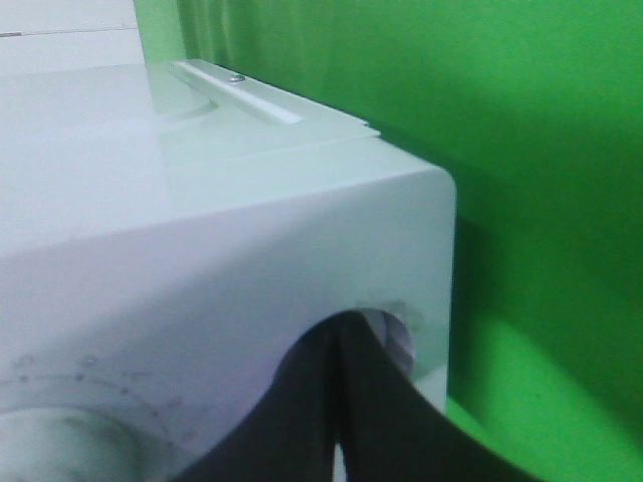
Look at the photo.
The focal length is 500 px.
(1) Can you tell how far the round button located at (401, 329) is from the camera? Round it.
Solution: ~4 inches.
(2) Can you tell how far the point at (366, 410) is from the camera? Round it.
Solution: ~3 inches.
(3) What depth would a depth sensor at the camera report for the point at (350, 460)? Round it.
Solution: ~3 inches.
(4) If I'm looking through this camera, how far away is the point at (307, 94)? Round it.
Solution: ~8 inches.
